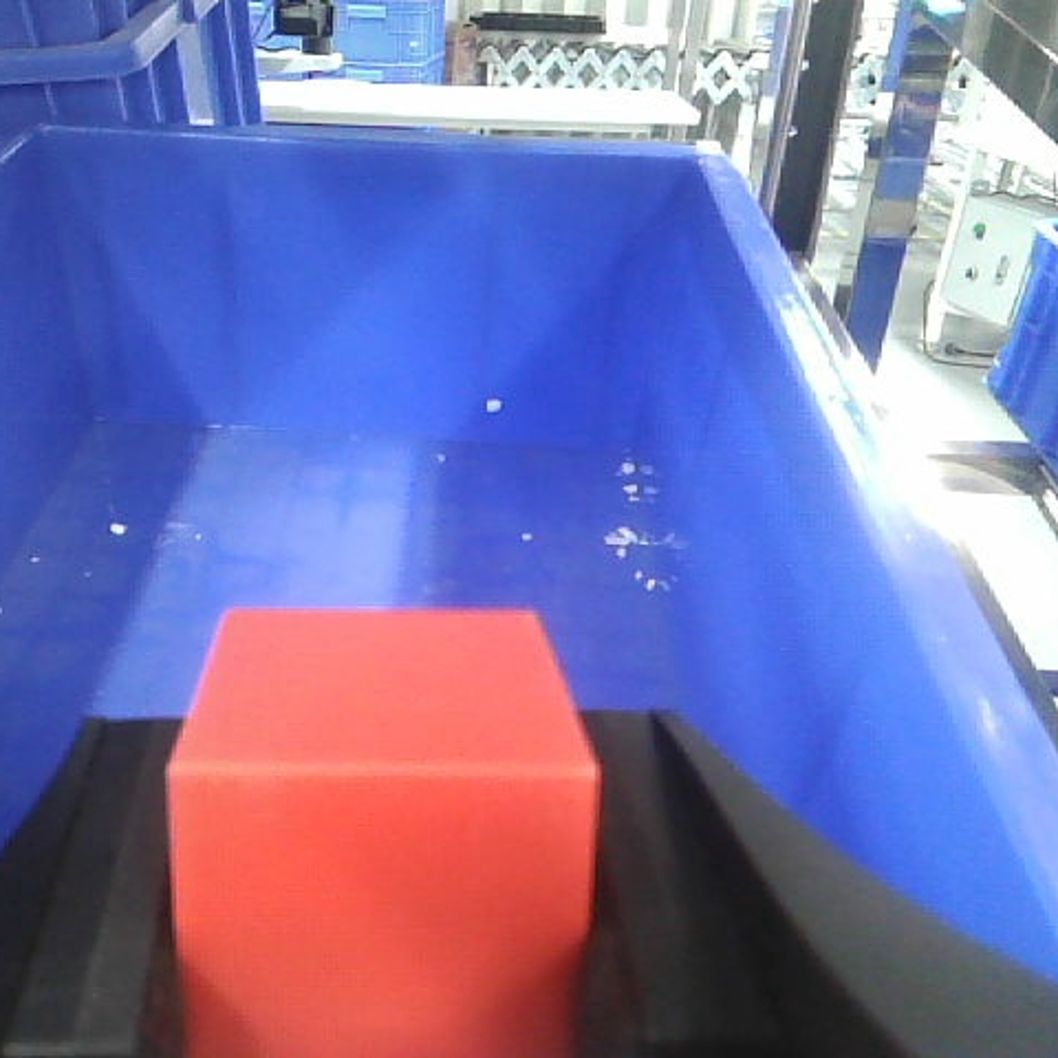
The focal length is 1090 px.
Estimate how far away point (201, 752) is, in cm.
8.2
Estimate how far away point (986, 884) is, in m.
0.212
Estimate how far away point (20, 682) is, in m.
0.454
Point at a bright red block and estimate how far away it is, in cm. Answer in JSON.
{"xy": [380, 827], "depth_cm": 8.2}
